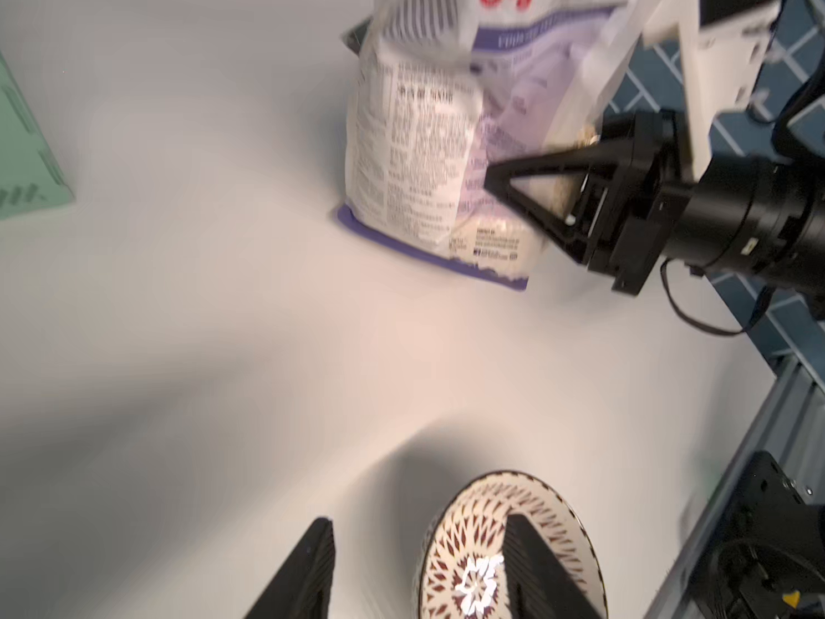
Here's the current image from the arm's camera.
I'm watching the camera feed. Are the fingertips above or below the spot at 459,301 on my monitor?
Below.

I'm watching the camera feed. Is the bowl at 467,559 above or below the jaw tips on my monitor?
Below.

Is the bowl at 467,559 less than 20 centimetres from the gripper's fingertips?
Yes.

